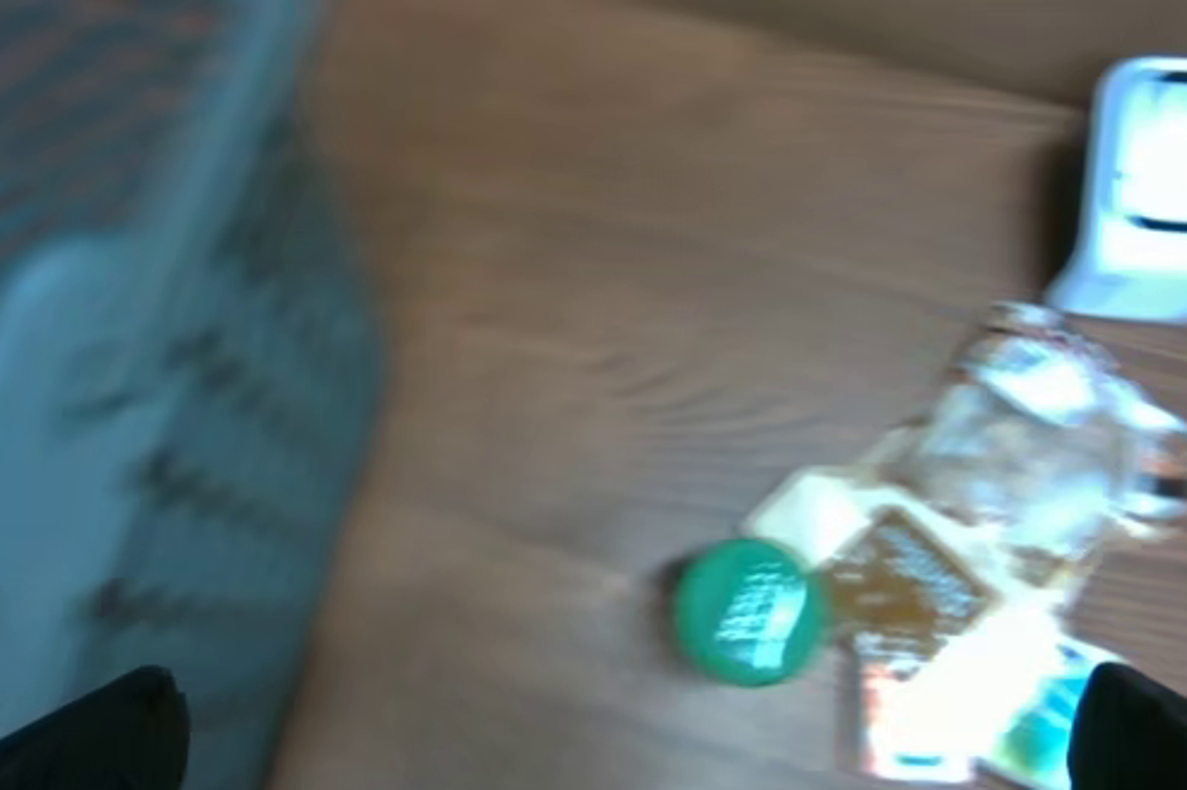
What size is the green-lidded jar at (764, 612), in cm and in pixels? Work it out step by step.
Physical size ≈ 6.6 cm
Opposite edges: (675, 612), (827, 612)
Size in the image = 827 − 675 = 152 px
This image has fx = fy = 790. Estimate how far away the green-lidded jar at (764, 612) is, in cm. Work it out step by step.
Distance from the camera = focal length × physical size ÷ size in the image = 790 × 6.6 ÷ 152 = 34.3 cm
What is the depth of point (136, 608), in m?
0.21
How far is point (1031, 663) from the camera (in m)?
0.38
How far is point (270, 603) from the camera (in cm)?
32.8
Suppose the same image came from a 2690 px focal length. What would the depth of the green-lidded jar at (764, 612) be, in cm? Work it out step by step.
Distance from the camera = focal length × physical size ÷ size in the image = 2690 × 6.6 ÷ 152 = 116.8 cm
